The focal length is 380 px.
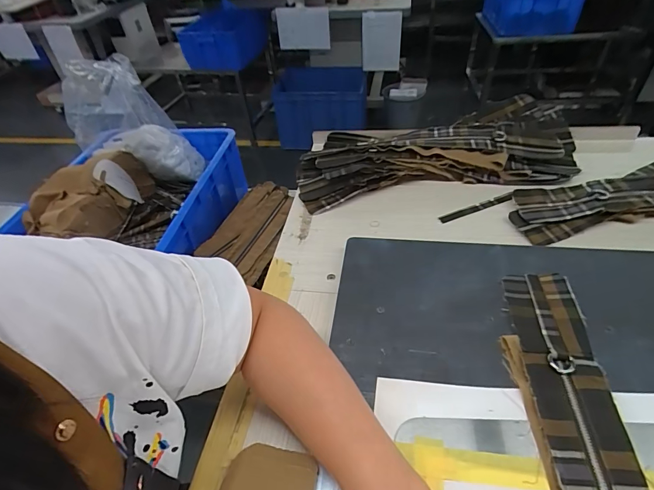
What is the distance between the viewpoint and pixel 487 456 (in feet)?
1.056

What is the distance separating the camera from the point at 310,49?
1853 millimetres

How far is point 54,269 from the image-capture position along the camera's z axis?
0.222 meters

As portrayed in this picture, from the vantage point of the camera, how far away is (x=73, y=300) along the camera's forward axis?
0.725ft

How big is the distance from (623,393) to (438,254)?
0.234 m

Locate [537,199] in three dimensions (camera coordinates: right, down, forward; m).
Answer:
(0.319, -0.069, 0.569)

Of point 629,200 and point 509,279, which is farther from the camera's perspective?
point 629,200

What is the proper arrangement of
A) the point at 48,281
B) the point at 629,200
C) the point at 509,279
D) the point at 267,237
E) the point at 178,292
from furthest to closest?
1. the point at 267,237
2. the point at 629,200
3. the point at 509,279
4. the point at 178,292
5. the point at 48,281

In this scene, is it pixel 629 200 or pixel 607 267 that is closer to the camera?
pixel 607 267

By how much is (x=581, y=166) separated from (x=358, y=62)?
1.550 m

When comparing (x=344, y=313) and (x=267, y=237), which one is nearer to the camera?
(x=344, y=313)

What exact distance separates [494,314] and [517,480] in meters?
0.165

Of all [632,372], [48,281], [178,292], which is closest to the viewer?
[48,281]

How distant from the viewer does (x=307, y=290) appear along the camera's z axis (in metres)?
0.505

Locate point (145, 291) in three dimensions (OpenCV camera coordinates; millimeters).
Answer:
(-130, 33, 269)

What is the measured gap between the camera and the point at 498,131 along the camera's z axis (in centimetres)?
64.7

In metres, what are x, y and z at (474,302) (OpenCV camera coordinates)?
(0.171, 0.067, 0.436)

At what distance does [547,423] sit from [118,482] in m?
0.338

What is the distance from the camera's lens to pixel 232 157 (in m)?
0.937

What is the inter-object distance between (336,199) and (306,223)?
0.222 feet

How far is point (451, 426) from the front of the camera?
1.123 ft

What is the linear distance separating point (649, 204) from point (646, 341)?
24.8 centimetres

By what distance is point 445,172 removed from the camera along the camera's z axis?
2.076 feet
